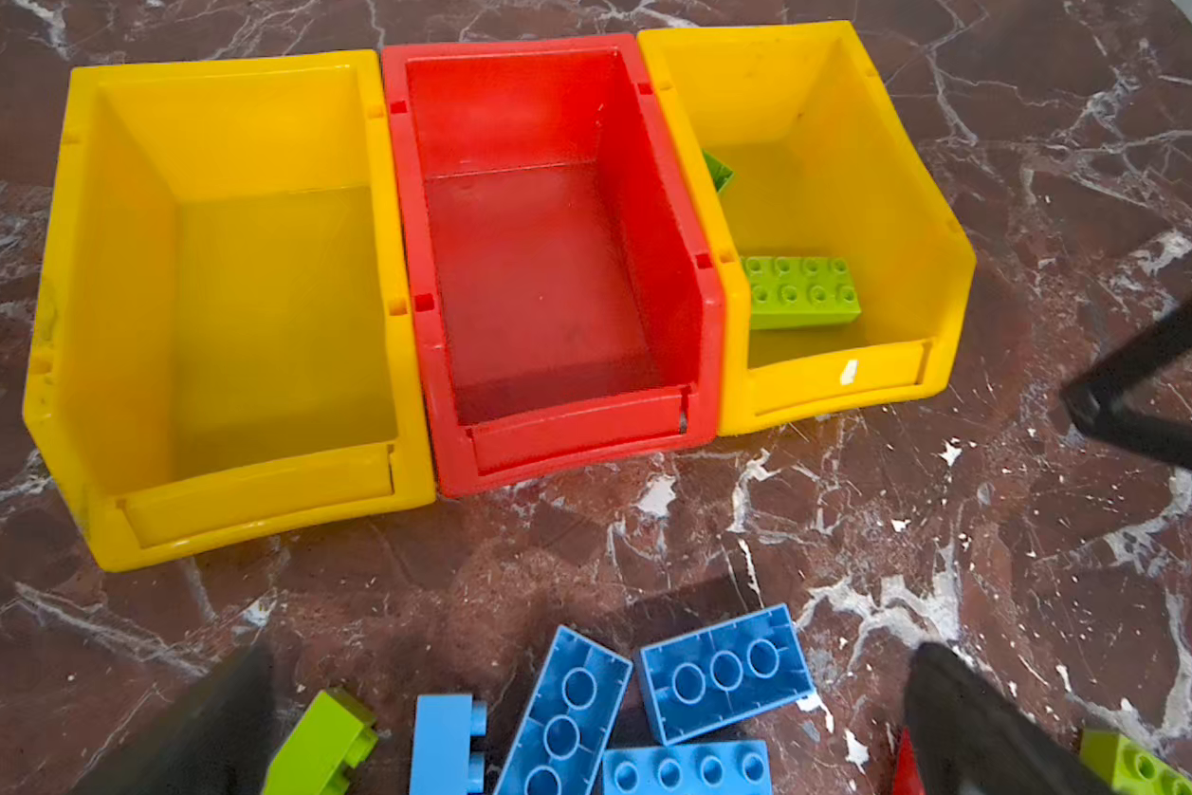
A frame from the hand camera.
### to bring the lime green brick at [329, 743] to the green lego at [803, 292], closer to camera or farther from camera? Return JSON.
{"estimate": "farther"}

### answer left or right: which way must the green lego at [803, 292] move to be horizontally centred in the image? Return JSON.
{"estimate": "left"}

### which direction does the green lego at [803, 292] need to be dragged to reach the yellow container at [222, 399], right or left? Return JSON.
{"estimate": "left"}

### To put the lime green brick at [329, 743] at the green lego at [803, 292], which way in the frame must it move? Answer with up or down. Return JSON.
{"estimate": "up"}

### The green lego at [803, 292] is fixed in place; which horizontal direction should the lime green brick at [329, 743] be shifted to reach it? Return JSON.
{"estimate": "right"}

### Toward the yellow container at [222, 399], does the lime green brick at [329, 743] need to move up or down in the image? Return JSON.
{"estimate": "up"}

